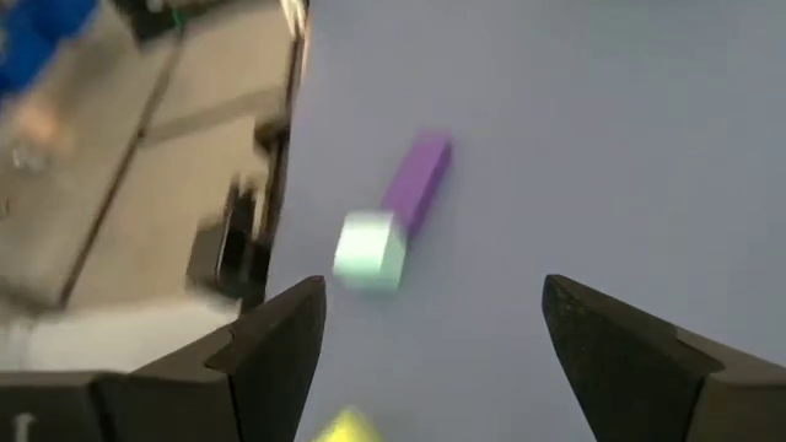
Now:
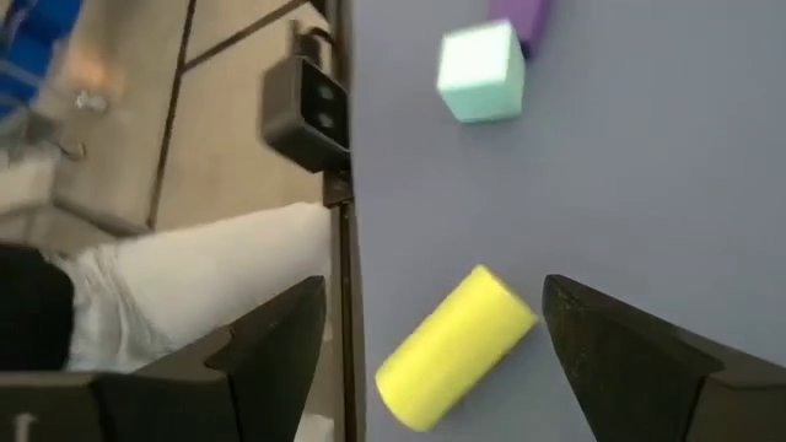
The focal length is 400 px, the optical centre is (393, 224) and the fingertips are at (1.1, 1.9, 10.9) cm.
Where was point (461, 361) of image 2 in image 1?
out of view
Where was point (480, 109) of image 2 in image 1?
[366, 281]
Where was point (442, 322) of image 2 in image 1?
out of view
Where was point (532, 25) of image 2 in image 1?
[413, 213]
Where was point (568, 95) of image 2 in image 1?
[433, 278]
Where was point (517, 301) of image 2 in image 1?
[372, 436]
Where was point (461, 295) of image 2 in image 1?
[329, 434]
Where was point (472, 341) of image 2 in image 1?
out of view
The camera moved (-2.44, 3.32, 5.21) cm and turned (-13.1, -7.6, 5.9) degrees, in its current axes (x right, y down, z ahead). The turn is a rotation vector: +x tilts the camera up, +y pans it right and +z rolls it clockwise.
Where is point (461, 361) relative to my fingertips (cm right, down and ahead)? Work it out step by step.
Same point in image 1: out of view, so can't triangulate
Estimated depth ≈ 14.0 cm
Right of the camera = (x − centre x) × depth ÷ focal length = (461 − 393) × 14.0 ÷ 400 = 2.4 cm
Down from the camera = (y − centre y) × depth ÷ focal length = (361 − 224) × 14.0 ÷ 400 = 4.8 cm
From the fingertips = (right, down, depth) − fingertips = (2.4, 4.8, 14.0) − (1.1, 1.9, 10.9) = (1.3, 2.9, 3.1) cm
Would closing now pinch that exact spot? no
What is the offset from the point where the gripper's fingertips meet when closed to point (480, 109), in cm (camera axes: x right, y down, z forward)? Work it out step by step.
Same point in image 1: (366, 281)
Lens distortion: small
Without the rotation = (366, 281) rotated by (13.1, 7.6, -5.9) degrees = (421, 189)
Shift in y = 189 − 109 = 80 px
Pixels from centre = 189 − 224 = -35 px
Depth = (focal length × move down − pixels from centre × move ahead) ÷ shift = (400 × 3.32 − (-35) × 5.21) ÷ 80 = (1328 − (-182.35)) ÷ 80 = 1510.35 ÷ 80 = 18.9 cm
Right of the camera = (x − centre x) × depth ÷ focal length = (480 − 393) × 18.9 ÷ 400 = 4.1 cm
Down from the camera = (y − centre y) × depth ÷ focal length = (109 − 224) × 18.9 ÷ 400 = -5.4 cm
From the fingertips = (right, down, depth) − fingertips = (4.1, -5.4, 18.9) − (1.1, 1.9, 10.9) = (3.0, -7.3, 8.0) cm
Would closing now pinch that exact spot? no
